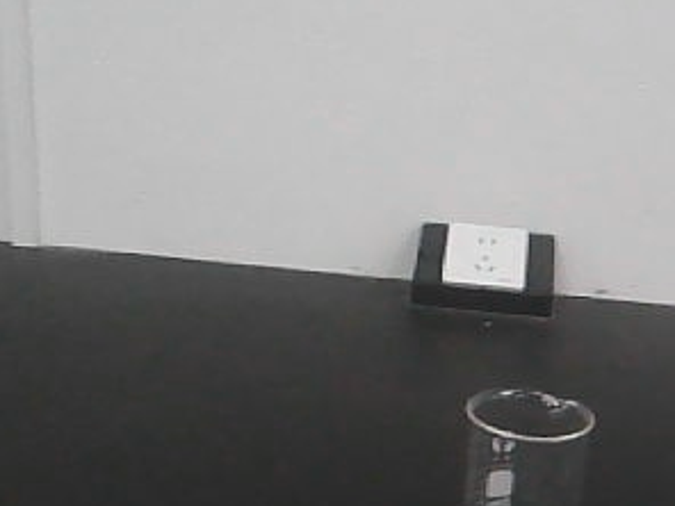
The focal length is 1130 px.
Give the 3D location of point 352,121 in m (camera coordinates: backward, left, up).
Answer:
(-1.202, -0.016, 0.138)

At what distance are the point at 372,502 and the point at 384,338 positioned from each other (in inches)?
12.69

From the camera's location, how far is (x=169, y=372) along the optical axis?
95.3 centimetres

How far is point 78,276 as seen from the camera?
119.6cm

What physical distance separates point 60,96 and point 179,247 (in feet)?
0.640

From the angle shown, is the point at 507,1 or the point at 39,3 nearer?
the point at 507,1

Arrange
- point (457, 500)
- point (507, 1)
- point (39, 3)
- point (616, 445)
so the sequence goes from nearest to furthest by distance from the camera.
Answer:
point (457, 500) < point (616, 445) < point (507, 1) < point (39, 3)

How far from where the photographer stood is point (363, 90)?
1.191 m

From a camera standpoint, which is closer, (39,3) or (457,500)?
(457,500)

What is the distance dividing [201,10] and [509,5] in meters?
0.313

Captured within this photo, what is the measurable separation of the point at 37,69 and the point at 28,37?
33 millimetres

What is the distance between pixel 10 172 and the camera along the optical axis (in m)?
1.275

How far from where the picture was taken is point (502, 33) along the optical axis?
1.153 metres

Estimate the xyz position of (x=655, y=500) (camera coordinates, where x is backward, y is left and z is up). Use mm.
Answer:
(-750, -218, -171)

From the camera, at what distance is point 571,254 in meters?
1.201

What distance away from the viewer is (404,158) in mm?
1203

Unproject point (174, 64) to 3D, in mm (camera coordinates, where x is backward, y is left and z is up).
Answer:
(-1216, 165, 193)

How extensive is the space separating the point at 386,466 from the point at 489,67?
1.709 ft

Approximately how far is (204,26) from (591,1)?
0.395 metres

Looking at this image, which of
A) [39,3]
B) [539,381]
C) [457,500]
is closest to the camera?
[457,500]

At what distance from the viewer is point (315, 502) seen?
73.8 centimetres

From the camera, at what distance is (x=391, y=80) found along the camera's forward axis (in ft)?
3.884
